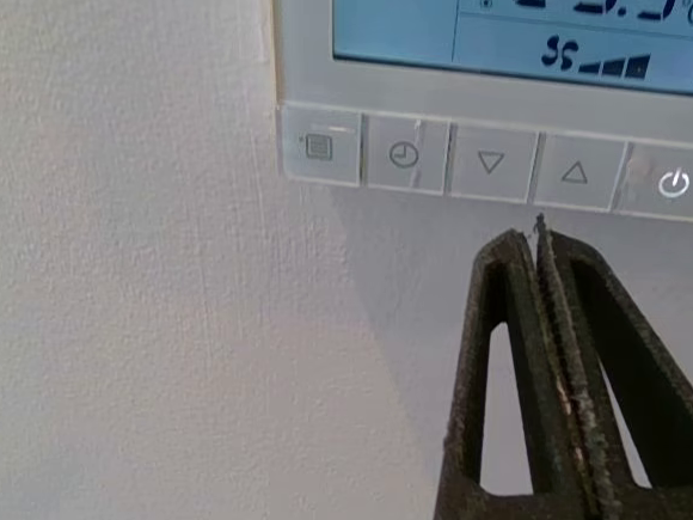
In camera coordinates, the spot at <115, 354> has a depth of 0.22 meters.
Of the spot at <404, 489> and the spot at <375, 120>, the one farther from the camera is the spot at <404, 489>.
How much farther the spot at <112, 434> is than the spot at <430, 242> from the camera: 0.06 meters.
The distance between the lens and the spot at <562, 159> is 0.14 meters.
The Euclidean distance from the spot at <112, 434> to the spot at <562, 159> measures 0.17 meters.
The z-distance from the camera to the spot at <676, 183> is 0.14 meters.
